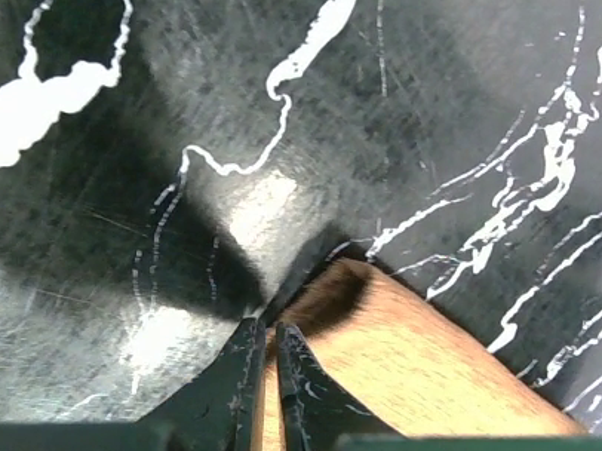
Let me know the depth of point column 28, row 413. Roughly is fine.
14 centimetres

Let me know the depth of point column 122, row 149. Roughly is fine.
12 centimetres

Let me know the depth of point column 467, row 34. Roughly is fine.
14 centimetres

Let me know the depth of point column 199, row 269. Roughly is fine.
14 centimetres

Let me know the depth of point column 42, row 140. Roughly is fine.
11 centimetres

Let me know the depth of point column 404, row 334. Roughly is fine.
17 centimetres

